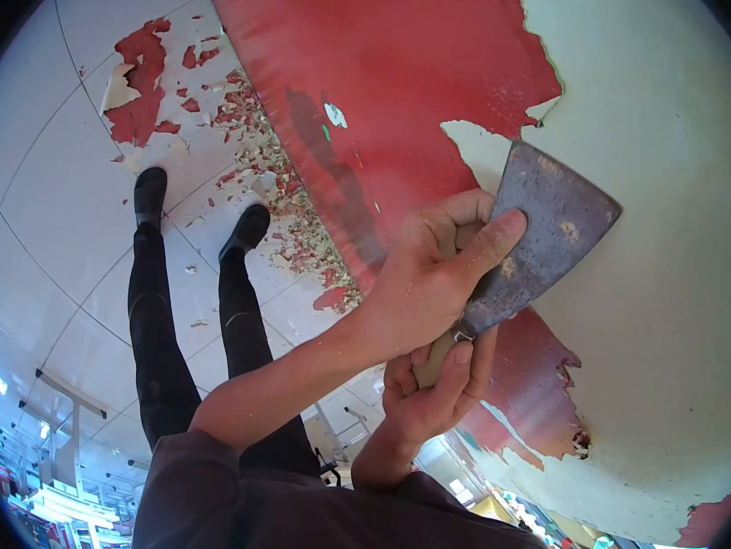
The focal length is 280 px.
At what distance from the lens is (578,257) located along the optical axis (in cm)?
11.1

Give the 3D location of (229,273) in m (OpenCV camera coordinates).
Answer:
(-0.452, -0.004, 0.857)

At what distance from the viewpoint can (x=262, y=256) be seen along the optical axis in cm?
107.4

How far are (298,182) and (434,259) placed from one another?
2.979 feet

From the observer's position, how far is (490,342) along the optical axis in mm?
167

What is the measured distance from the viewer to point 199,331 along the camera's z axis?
108.6cm

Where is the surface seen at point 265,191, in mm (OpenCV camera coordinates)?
(-357, -293, 919)

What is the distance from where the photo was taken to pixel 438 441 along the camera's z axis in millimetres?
5588

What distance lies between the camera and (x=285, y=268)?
1.170 m

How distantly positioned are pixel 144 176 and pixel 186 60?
0.390m

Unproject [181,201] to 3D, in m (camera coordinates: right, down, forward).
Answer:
(-0.627, -0.248, 0.779)

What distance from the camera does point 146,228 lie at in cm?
68.6

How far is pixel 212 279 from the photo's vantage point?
3.238 ft

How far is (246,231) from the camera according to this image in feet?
3.041
